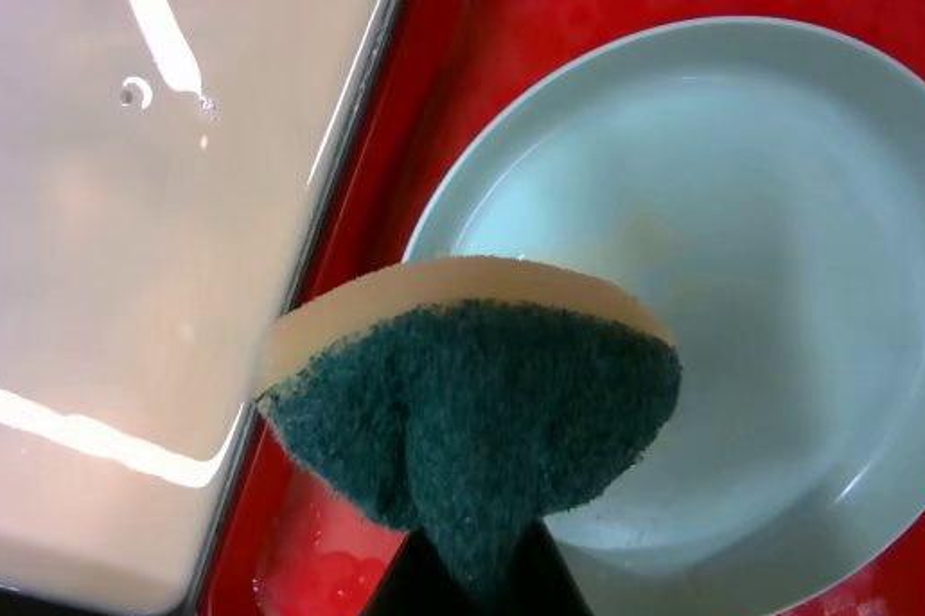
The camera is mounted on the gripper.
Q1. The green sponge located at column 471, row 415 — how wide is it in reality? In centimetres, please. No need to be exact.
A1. 4

